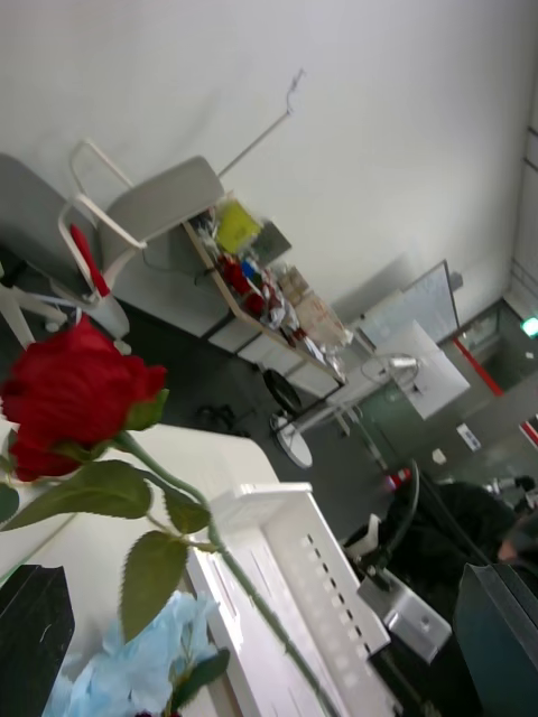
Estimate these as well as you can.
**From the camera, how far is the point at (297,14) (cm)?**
177 cm

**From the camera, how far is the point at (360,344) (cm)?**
415 cm

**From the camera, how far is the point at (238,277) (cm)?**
199 cm

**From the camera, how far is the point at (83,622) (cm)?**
41 cm

